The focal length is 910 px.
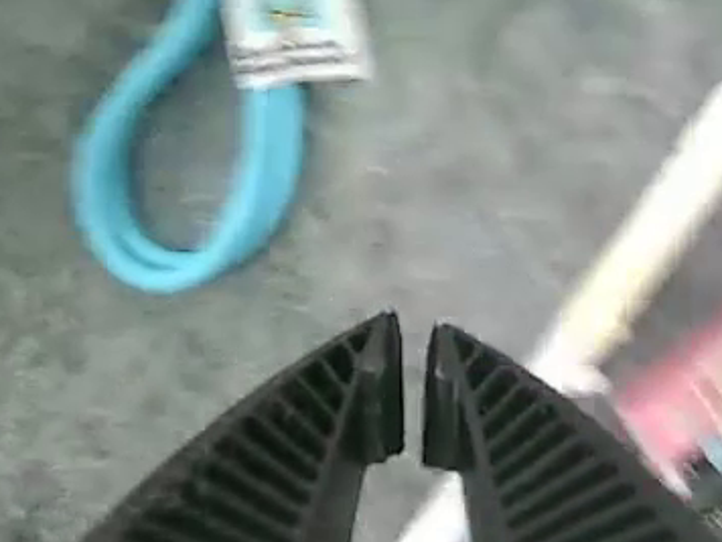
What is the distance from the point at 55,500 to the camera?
0.23 meters

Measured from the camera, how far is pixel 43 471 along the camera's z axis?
0.741ft

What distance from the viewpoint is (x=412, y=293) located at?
21.7 cm

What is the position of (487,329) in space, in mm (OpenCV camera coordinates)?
(30, 14, 218)

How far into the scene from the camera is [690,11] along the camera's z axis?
205 millimetres

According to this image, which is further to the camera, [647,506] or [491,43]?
[491,43]

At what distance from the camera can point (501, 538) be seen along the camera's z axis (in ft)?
0.30

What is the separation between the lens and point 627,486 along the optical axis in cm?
9.6

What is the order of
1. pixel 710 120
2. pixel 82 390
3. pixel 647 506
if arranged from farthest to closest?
1. pixel 82 390
2. pixel 710 120
3. pixel 647 506

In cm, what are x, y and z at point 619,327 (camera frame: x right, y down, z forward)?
(6.1, 1.4, 21.3)

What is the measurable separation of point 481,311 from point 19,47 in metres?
0.12

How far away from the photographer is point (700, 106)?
20.8 centimetres

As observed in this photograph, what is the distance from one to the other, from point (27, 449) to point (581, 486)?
0.529 ft

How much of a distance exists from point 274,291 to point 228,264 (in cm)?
1.2

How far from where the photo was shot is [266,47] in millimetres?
203

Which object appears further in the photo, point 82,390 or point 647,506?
point 82,390

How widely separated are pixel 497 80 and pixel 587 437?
12.2 cm

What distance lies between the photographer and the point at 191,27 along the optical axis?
205mm

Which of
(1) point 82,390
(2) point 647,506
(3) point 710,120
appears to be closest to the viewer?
(2) point 647,506

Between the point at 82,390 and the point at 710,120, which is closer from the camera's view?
the point at 710,120

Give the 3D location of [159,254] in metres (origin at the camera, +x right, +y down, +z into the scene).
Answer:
(-0.045, -0.004, 0.215)

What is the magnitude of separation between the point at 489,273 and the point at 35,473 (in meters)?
0.11

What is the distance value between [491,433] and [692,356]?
114 mm
